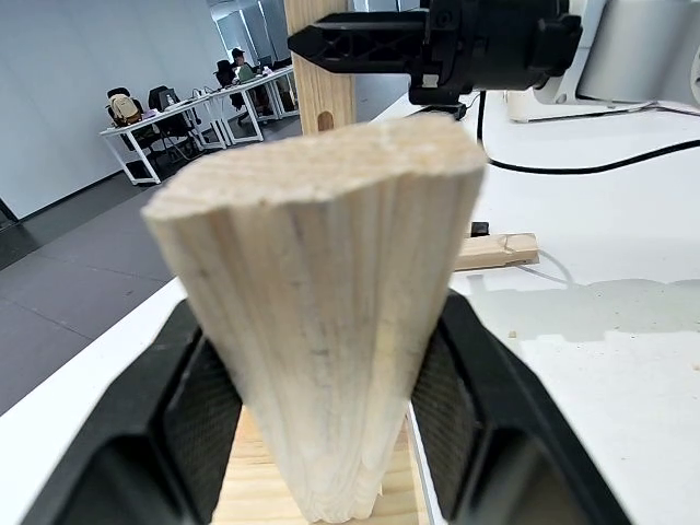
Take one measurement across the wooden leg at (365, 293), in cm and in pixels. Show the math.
Real size ≈ 5.2 cm
Endpoints: (228, 368), (461, 241)
Size in pixels = √((461 - 228)² + (368 - 241)²) = 265 px
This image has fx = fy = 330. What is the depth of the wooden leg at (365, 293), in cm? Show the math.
Depth = focal length × real size / size in pixels = 330 × 5.2 / 265 = 6.5 cm
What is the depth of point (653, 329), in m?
0.25
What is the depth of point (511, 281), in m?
0.34
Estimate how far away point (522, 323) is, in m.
0.29
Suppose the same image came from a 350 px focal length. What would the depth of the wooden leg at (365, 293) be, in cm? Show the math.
Depth = focal length × real size / size in pixels = 350 × 5.2 / 265 = 6.9 cm
